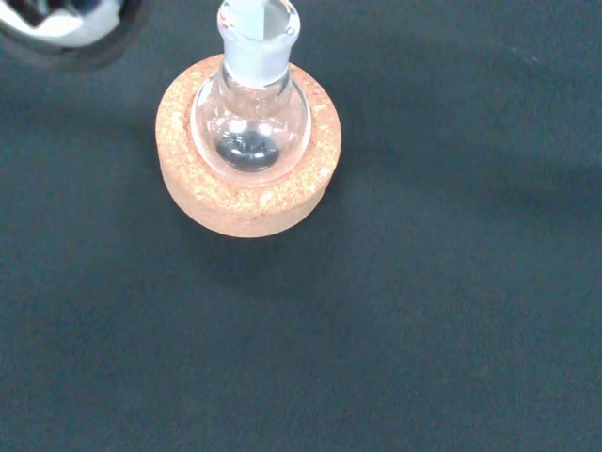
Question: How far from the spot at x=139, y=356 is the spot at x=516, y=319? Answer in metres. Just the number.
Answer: 0.165

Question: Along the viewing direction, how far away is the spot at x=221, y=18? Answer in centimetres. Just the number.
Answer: 18.6

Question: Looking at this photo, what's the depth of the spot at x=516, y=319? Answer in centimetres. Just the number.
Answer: 26.2

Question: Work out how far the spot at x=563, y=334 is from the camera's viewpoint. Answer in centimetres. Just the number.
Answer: 26.3

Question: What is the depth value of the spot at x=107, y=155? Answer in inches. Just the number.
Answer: 10.2

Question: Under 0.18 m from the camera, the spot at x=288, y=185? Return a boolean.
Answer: false

